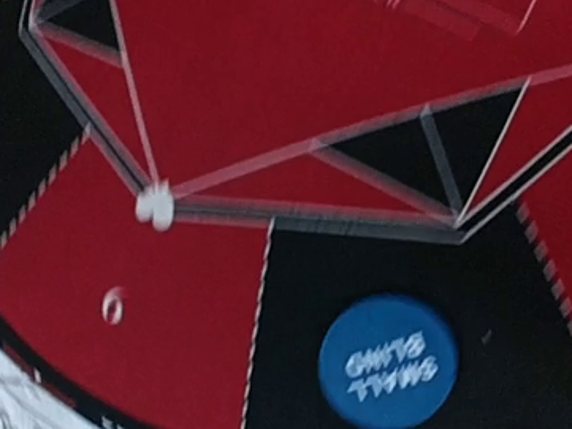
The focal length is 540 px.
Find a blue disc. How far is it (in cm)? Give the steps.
Pixel: (387, 356)
Edges: (338, 413), (436, 315)
Size in pixels = sqrt((436 - 338)**2 + (413 - 315)**2) = 139 px
Actual size ~ 5.0 cm
Depth = focal length * actual size / size in pixels = 540 * 5.0 / 139 = 19.4 cm
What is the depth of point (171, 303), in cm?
19.8
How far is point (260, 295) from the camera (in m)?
0.20
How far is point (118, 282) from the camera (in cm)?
20.0
